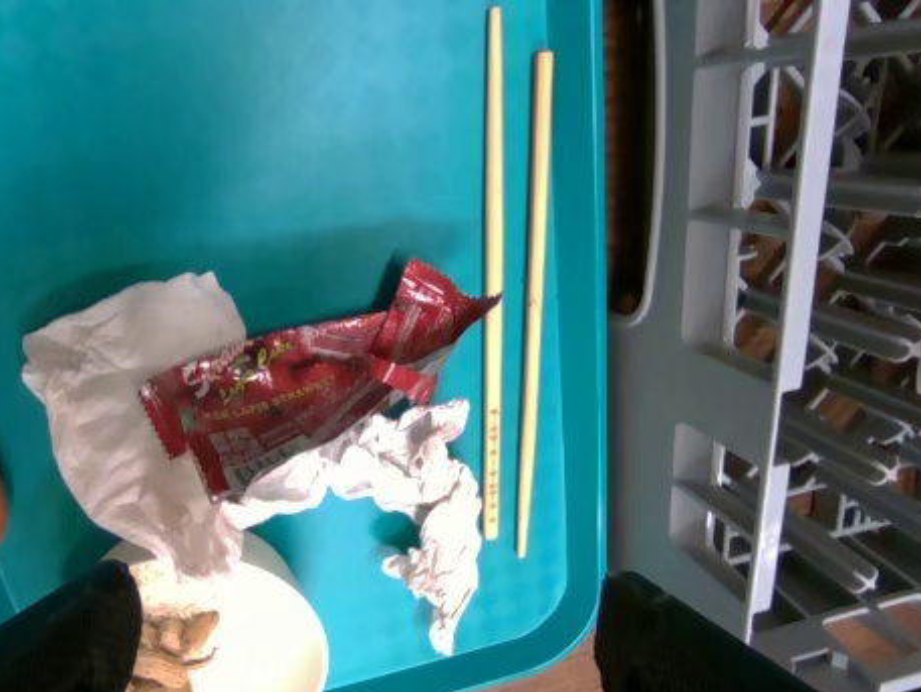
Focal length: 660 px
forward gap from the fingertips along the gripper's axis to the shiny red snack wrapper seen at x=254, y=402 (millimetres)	148
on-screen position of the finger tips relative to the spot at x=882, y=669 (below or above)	above
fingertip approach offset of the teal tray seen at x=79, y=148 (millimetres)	179
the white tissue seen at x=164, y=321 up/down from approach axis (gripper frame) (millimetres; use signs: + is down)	25
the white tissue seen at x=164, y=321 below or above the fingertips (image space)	above
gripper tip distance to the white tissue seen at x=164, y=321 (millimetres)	184
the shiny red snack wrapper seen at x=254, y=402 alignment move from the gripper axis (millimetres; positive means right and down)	-44, 51
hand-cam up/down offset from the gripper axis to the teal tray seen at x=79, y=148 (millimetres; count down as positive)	-38
